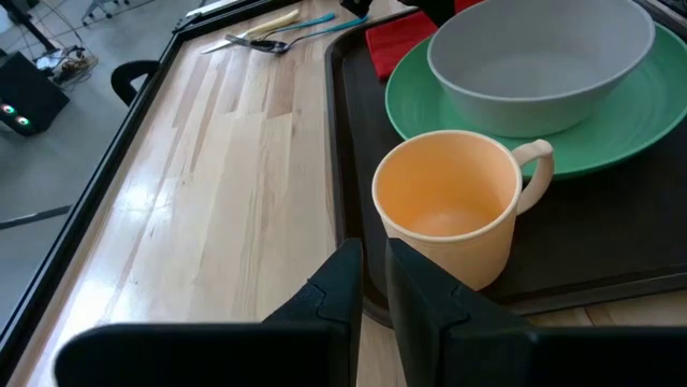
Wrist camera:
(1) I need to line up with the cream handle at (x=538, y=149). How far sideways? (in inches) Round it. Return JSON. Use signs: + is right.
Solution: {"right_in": 4}
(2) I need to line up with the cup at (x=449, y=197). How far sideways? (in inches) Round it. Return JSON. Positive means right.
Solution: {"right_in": 3}
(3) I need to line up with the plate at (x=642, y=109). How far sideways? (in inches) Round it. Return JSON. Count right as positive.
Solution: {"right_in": 9}
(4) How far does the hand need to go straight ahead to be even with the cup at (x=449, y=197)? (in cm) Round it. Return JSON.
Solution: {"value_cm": 16}
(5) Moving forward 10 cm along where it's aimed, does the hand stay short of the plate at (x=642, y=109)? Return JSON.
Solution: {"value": true}
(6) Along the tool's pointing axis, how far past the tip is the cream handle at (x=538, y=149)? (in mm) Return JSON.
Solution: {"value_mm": 120}
